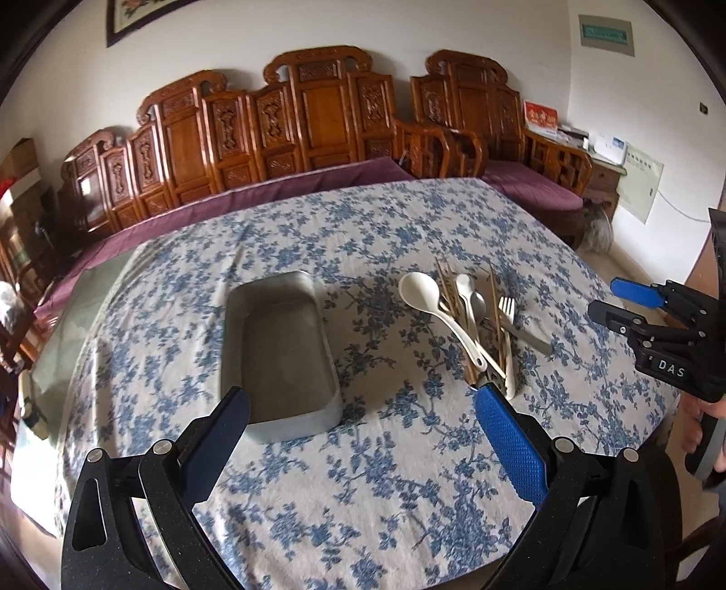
If I'm looking through this camera, how far away is the spot at (279, 424)? Roughly is fine. 229 mm
Which one is farther, camera-wise: the spot at (573, 356) or the spot at (468, 504)? The spot at (573, 356)
What's the distance to the spot at (191, 110) from the camera position? Roughly is fine. 892 mm
Are the camera and the spot at (301, 105) less than 700 mm apart? No
How far apart, point to point, are the spot at (301, 105) and the spot at (191, 110)? Roughly is fine. 551 mm
